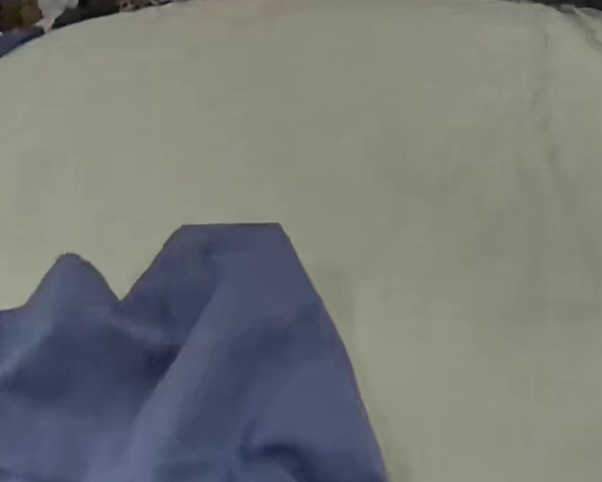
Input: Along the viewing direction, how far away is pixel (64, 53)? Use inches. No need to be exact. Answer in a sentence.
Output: Pixel (64, 53) lies at roughly 23in from the camera.
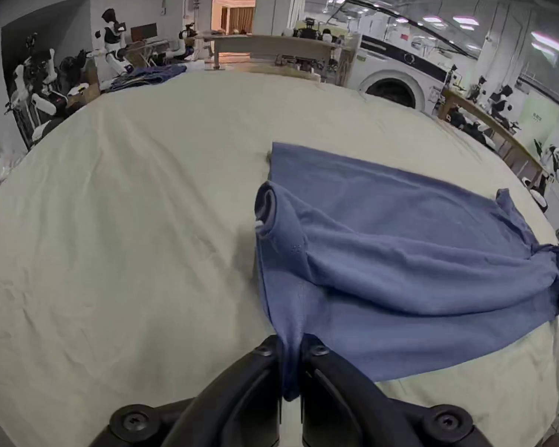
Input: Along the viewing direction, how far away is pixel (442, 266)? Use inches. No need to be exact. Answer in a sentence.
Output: Pixel (442, 266) lies at roughly 7in from the camera.
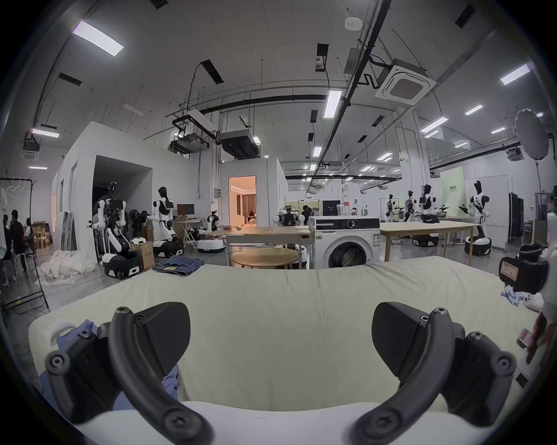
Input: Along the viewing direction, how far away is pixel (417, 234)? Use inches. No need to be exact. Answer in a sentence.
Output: Pixel (417, 234) lies at roughly 46in from the camera.
